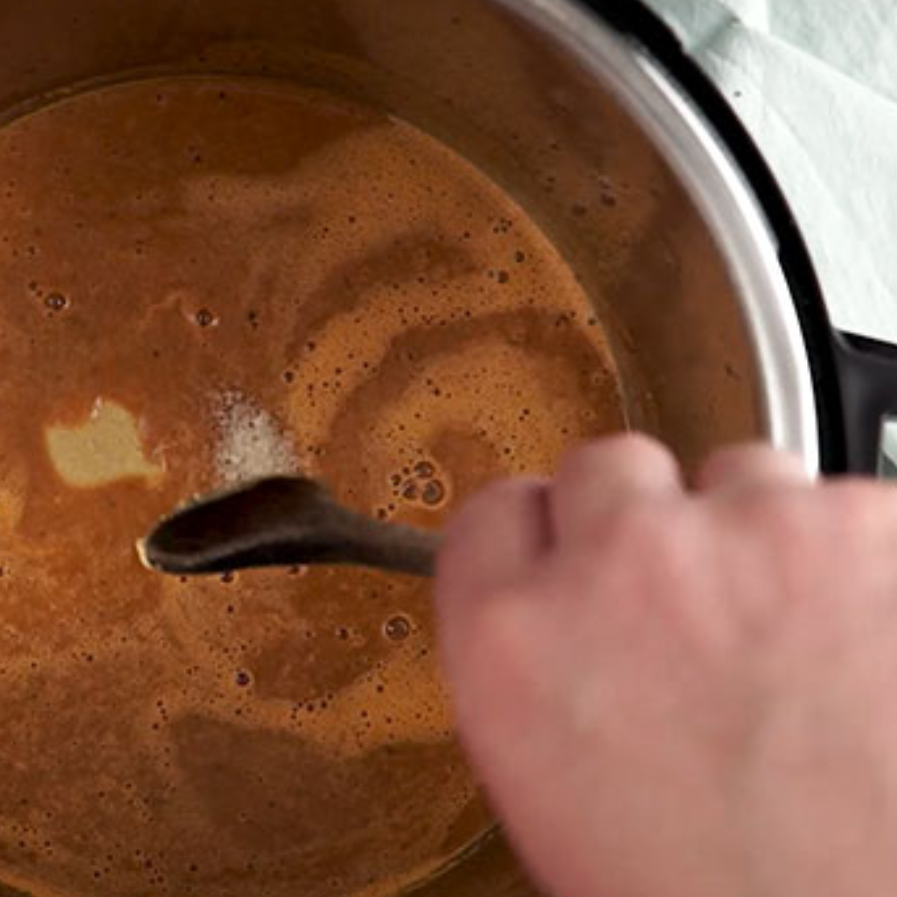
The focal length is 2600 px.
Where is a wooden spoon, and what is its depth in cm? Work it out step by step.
Position in the image: (281, 533)
Edges: (140, 541), (436, 538)
Size in pixels = √((436 − 140)² + (541 − 538)²) = 296 px
Physical size ≈ 7.3 cm
Depth = focal length × physical size ÷ size in pixels = 2600 × 7.3 ÷ 296 = 64.1 cm
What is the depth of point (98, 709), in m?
0.734
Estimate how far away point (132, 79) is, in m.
0.750
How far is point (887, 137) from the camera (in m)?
0.725
